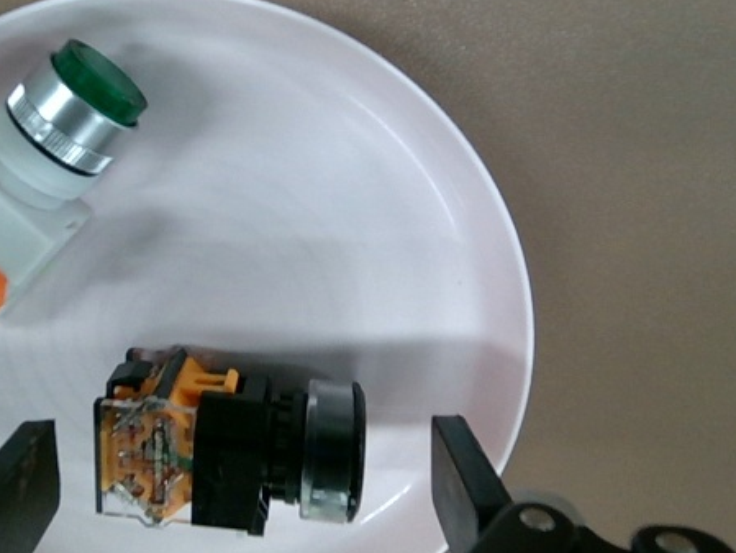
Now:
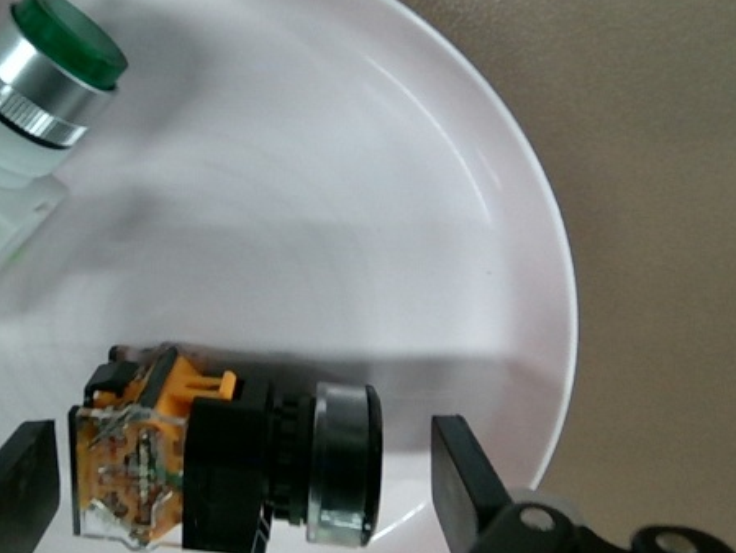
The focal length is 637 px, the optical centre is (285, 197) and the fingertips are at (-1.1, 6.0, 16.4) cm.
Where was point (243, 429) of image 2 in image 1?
[244, 419]
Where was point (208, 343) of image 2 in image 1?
[214, 344]
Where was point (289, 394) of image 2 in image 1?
[285, 390]
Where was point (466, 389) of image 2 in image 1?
[440, 381]
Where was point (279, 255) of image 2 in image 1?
[276, 266]
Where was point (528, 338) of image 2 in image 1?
[494, 337]
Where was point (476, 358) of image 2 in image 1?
[448, 354]
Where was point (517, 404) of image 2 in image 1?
[485, 394]
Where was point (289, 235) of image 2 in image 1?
[284, 249]
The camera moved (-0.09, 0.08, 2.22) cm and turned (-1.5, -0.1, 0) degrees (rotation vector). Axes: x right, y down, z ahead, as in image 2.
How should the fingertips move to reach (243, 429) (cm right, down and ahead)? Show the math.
Match in image 1: (244, 419)
Lens distortion: small
With the camera's turn undone = (244, 419) rotated by (1.5, 0.1, 0) degrees = (245, 400)
Shift in y = 400 - 429 = -29 px
Pixels from centre = 400 - 197 = 203 px
Depth = (focal length * move down - pixels from centre * move ahead) / shift = (637 * 0.08 - 203 * 2.22) / (-29) = (50.96 - 450.66) / (-29) = -399.7 / (-29) = 13.8 cm
Right of the camera = (x - centre x) * depth / focal length = (243 - 285) * 13.8 / 637 = -0.9 cm
Down from the camera = (y - centre y) * depth / focal length = (429 - 197) * 13.8 / 637 = 5.0 cm
Offset = (right, down, depth) - fingertips = (-0.9, 5.0, 13.8) - (-1.1, 6.0, 16.4) = (0.2, -1.0, -2.6) cm
Between the fingers? maybe
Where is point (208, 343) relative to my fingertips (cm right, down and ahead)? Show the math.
Match in image 1: (214, 344)
Lens distortion: small
With the camera's turn undone = (214, 344) rotated by (1.5, 0.1, 0) degrees = (216, 327)
Shift in y = 327 - 343 = -16 px
Pixels from centre = 327 - 197 = 130 px
Depth = (focal length * move down - pixels from centre * move ahead) / shift = (637 * 0.08 - 130 * 2.22) / (-16) = (50.96 - 288.6) / (-16) = -237.64 / (-16) = 14.9 cm
Right of the camera = (x - centre x) * depth / focal length = (208 - 285) * 14.9 / 637 = -1.8 cm
Down from the camera = (y - centre y) * depth / focal length = (343 - 197) * 14.9 / 637 = 3.4 cm
Offset = (right, down, depth) - fingertips = (-1.8, 3.4, 14.9) - (-1.1, 6.0, 16.4) = (-0.7, -2.6, -1.5) cm
Between the fingers? no
